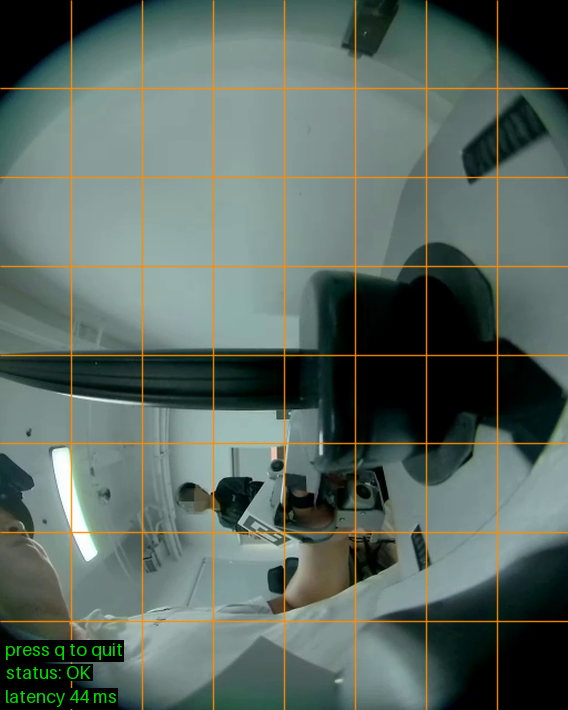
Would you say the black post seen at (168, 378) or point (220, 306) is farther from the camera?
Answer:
Measured from the camera, the farther of the black post seen at (168, 378) and point (220, 306) is point (220, 306).
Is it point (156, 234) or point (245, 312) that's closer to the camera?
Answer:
Point (156, 234) and point (245, 312) differ in depth, and the closer of them is point (156, 234).
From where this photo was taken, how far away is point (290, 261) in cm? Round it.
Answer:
Seen from the camera, point (290, 261) lies at a depth of 83 cm.
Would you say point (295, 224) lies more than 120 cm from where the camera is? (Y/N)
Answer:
N
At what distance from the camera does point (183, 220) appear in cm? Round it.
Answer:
Along the camera's viewing axis, point (183, 220) is 55 cm out.
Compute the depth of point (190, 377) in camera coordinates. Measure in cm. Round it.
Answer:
Judging by eye, point (190, 377) is 7 cm from the camera.
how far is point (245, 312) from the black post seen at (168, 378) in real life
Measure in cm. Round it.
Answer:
The straight-line distance between the black post seen at (168, 378) and point (245, 312) is 136 cm.
